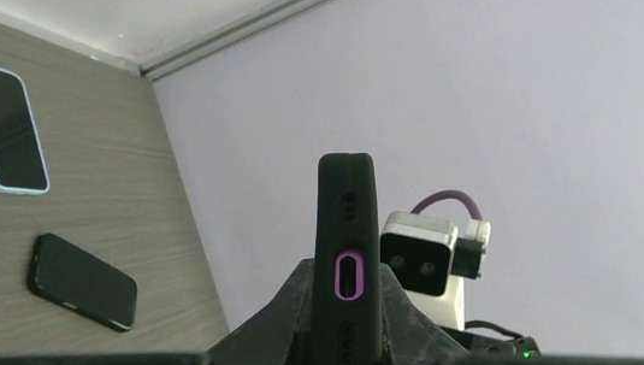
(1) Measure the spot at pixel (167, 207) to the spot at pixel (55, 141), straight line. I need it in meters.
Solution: 0.227
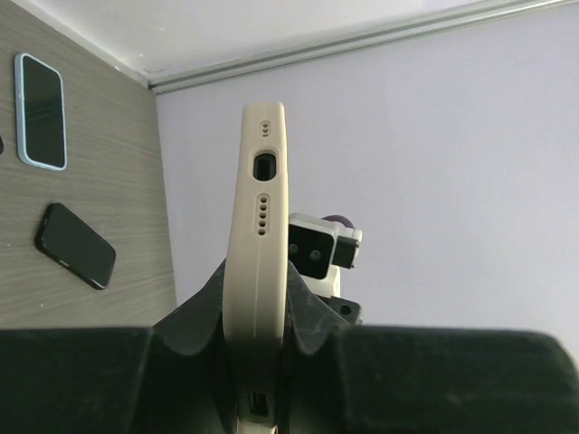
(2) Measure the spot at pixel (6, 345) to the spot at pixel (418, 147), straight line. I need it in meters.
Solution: 0.848
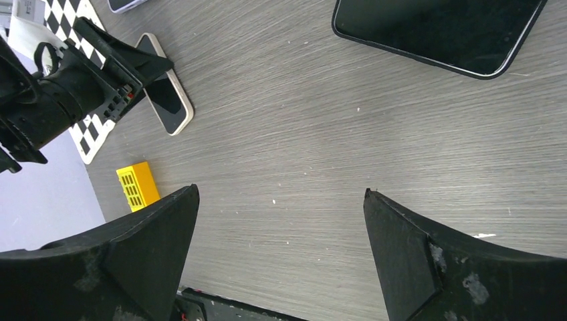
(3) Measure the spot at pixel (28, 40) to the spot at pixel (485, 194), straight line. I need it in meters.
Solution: 0.526
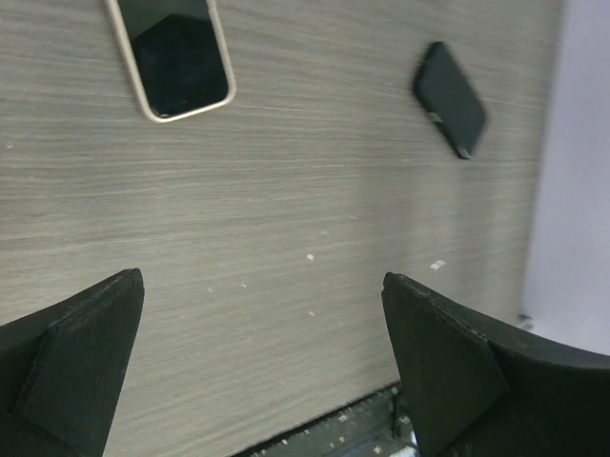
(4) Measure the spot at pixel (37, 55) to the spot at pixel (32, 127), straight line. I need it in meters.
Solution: 0.045
